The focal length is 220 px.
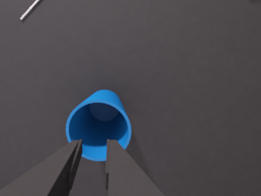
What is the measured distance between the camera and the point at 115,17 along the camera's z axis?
0.280 m

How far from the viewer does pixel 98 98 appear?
0.226m

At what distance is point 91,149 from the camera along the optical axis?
0.248m

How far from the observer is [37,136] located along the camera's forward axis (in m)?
0.319

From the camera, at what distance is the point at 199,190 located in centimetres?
35.2

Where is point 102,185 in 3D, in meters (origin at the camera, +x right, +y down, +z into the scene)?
(-0.045, 0.135, 0.345)

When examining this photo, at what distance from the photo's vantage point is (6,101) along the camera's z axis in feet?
0.995

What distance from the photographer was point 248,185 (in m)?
0.353

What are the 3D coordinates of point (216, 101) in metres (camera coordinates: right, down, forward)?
(0.118, 0.003, 0.315)

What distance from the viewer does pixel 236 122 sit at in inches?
12.79
